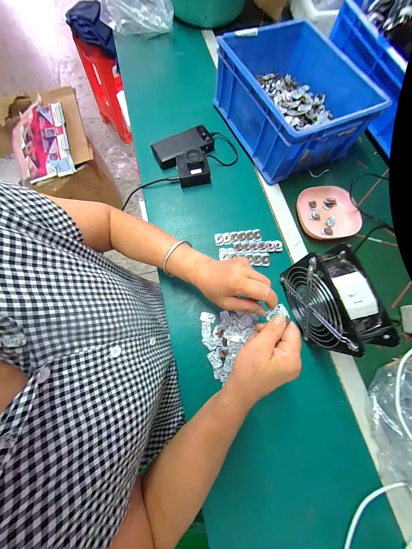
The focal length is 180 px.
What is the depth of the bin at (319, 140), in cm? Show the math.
Endpoints: (247, 30), (337, 159)
Actual size ≈ 40.5 cm
Size in the image = √((337 − 247)² + (159 − 30)²) = 157 px
Depth = focal length × actual size ÷ size in the image = 180 × 40.5 ÷ 157 = 46.4 cm
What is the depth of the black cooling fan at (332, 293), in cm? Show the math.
Endpoints: (306, 255), (362, 357)
Actual size ≈ 19.8 cm
Size in the image = √((362 − 306)² + (357 − 255)²) = 116 px
Depth = focal length × actual size ÷ size in the image = 180 × 19.8 ÷ 116 = 30.7 cm
